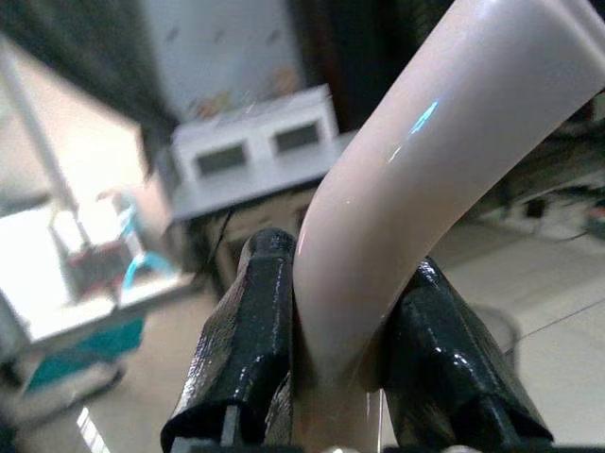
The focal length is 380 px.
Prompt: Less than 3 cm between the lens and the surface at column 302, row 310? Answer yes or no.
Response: no

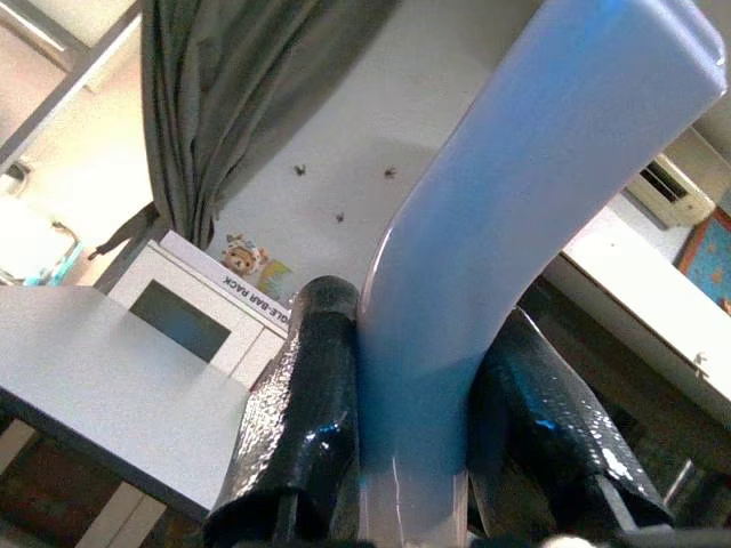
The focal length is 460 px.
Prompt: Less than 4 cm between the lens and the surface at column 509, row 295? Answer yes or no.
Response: no

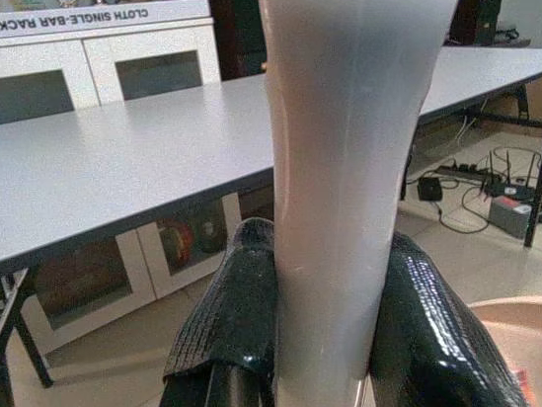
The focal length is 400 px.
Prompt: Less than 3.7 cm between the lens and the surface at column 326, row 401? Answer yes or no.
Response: no

